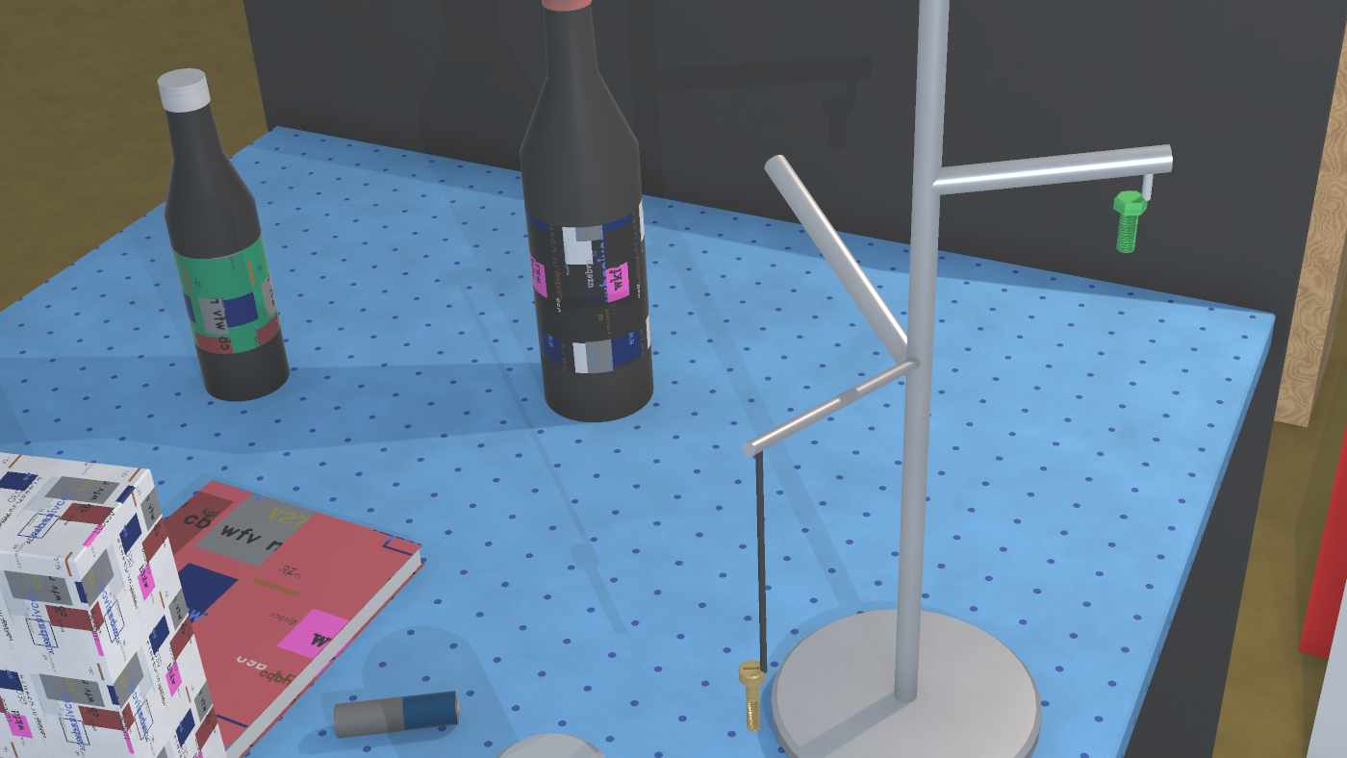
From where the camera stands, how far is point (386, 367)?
48.42 inches

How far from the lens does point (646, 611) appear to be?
3.282 ft

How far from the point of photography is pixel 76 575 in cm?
61.8

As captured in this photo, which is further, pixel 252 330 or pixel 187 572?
pixel 252 330

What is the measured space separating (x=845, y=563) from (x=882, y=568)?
2.3cm

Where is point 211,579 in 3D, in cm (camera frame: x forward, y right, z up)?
(101.8, -27.4, -11.9)

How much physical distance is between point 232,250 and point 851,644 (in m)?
0.494

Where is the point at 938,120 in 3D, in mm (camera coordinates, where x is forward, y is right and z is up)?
(723, 112, 109)

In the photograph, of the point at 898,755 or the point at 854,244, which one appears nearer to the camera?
the point at 898,755

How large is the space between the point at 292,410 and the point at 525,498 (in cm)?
20.2

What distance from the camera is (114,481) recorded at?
0.652m

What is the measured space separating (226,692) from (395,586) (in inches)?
4.93

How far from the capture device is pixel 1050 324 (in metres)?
1.238

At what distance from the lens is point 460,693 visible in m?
0.951

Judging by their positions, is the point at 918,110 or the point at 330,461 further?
the point at 330,461

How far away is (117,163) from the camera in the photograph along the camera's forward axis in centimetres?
347.9

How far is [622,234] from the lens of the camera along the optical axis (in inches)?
43.00
